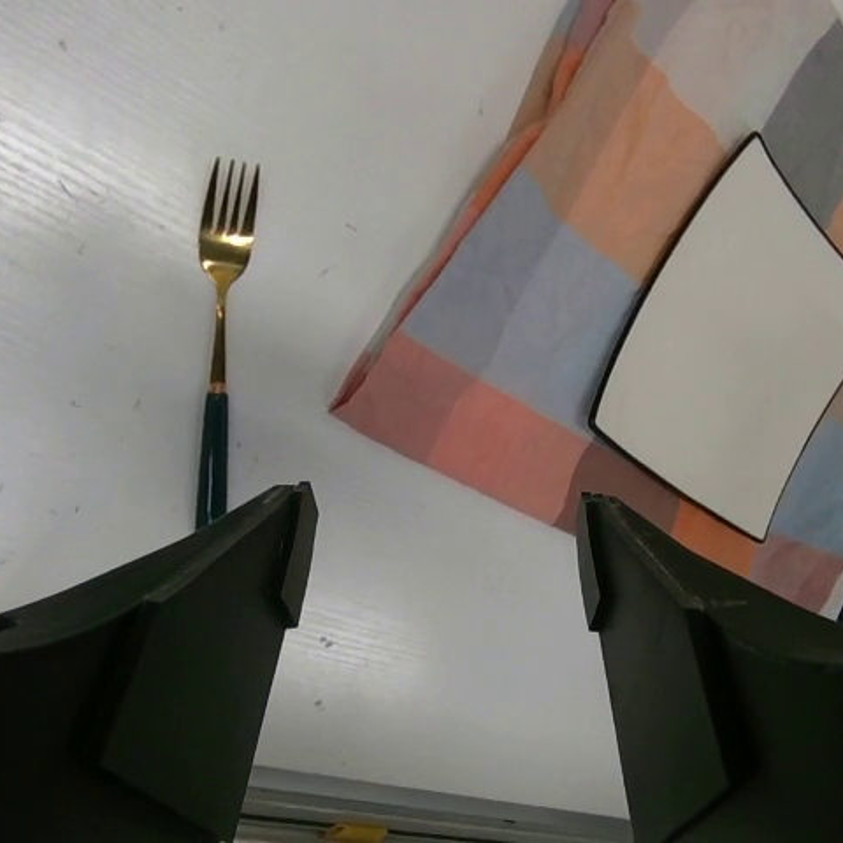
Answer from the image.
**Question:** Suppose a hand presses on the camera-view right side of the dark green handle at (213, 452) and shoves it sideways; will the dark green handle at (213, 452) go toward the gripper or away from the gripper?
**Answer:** away from the gripper

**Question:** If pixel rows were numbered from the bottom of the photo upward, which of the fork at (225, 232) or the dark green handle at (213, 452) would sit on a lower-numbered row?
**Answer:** the dark green handle

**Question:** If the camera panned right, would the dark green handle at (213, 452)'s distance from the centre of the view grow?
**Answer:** yes

